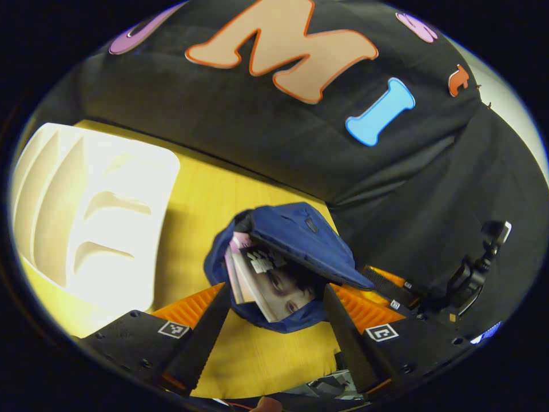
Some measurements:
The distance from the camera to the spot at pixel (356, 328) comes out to 74 mm.
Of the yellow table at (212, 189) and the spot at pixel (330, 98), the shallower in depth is the spot at pixel (330, 98).
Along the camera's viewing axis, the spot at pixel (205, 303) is 101 mm out.
